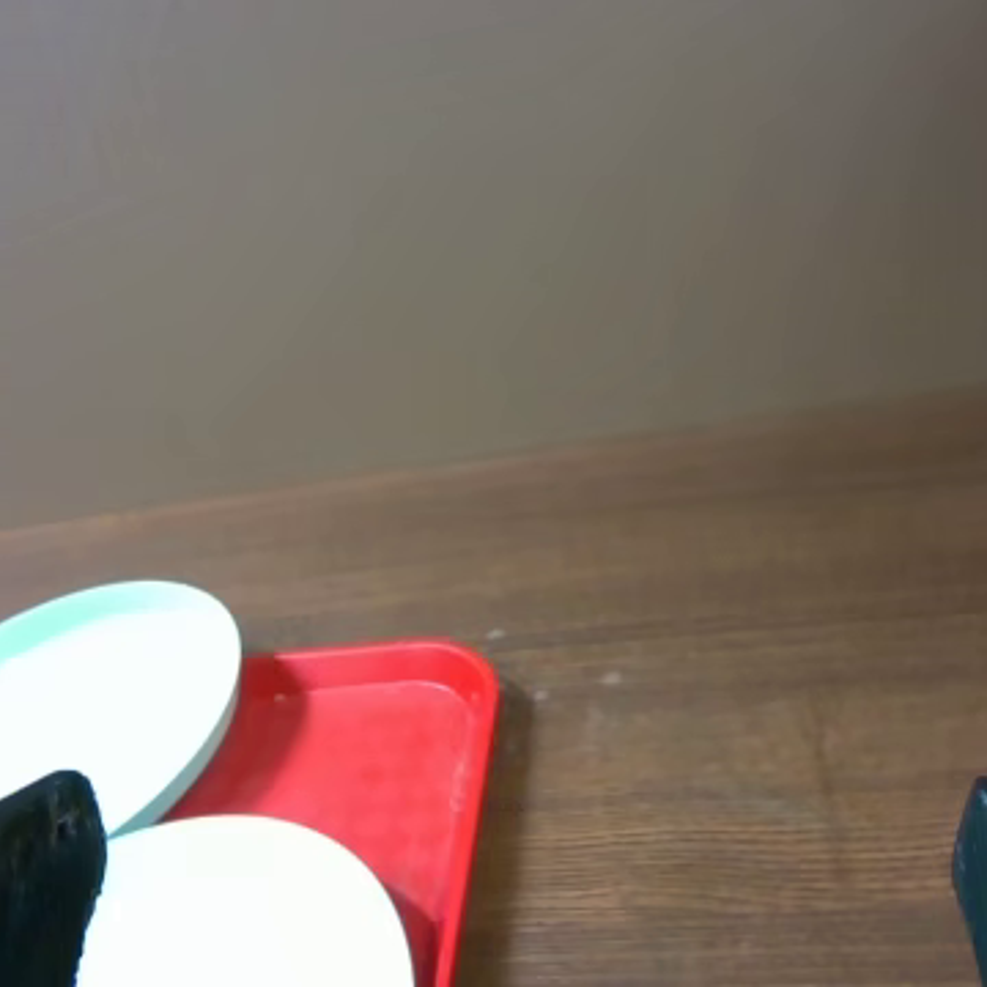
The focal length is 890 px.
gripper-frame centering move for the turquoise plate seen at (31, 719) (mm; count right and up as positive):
[-242, -206]
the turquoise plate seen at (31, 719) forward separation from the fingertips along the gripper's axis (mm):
268
